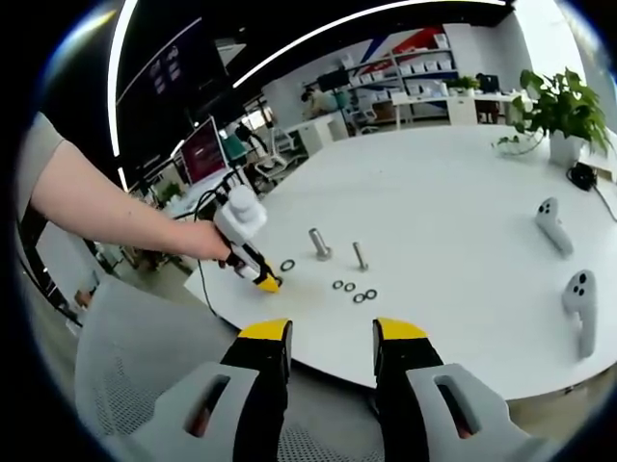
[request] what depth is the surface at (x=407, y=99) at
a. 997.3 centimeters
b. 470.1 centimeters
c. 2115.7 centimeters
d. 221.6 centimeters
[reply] d.
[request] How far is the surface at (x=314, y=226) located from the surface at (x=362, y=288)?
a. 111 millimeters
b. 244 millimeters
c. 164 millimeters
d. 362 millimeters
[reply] b.
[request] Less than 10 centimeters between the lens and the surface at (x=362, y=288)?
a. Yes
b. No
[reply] b.
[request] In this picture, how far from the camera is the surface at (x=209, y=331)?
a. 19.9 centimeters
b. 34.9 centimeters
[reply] b.
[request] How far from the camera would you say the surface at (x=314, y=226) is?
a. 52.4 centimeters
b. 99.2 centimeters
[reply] a.
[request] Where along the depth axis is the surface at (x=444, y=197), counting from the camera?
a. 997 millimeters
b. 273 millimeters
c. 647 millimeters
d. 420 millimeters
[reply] d.
